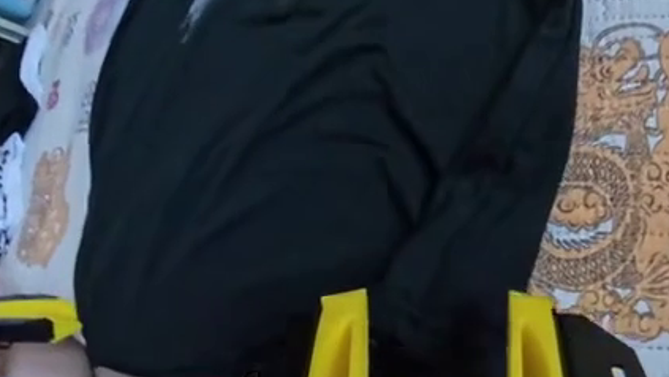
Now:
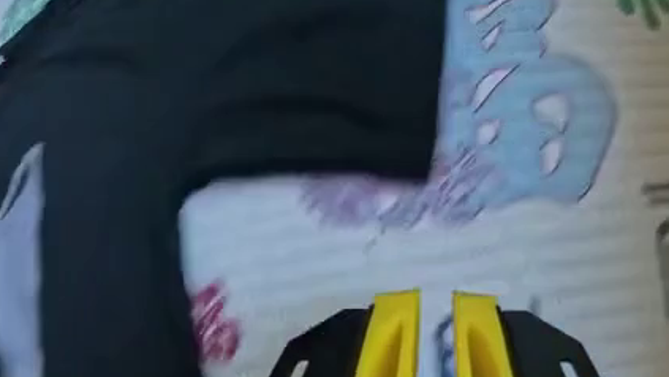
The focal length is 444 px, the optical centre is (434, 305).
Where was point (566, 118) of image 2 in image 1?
out of view
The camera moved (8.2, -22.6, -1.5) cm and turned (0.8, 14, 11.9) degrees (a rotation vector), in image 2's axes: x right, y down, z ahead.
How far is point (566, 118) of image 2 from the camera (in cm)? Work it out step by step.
Match in image 1: out of view, so can't triangulate
Depth by eye ≈ 19.4 cm
